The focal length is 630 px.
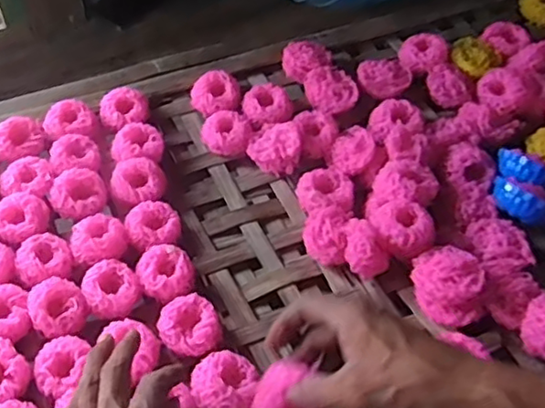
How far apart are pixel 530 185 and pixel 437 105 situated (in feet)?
0.470

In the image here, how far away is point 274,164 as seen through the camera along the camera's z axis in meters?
0.654

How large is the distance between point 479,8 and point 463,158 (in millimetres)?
261

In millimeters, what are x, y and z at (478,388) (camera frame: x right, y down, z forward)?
(114, 105, 402)

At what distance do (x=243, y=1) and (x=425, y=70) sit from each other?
1.350ft

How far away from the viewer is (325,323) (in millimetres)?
460

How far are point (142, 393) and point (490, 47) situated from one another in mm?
560

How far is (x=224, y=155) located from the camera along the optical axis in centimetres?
65.8

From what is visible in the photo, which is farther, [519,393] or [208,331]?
[208,331]

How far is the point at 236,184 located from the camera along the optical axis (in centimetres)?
64.9

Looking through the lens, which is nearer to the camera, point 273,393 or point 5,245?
point 273,393

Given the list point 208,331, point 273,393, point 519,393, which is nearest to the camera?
point 519,393

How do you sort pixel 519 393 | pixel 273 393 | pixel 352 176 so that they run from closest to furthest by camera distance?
pixel 519 393
pixel 273 393
pixel 352 176

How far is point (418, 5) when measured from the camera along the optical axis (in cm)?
82.7

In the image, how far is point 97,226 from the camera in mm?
573

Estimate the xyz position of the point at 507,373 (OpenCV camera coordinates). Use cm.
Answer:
(12.9, 9.6, 40.3)

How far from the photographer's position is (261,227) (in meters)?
0.625

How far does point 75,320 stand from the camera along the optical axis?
527 millimetres

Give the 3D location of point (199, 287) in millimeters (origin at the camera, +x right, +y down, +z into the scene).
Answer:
(-68, 76, 573)

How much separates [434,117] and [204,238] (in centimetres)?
29.0

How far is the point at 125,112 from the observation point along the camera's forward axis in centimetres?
64.9

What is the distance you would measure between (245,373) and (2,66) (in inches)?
23.87
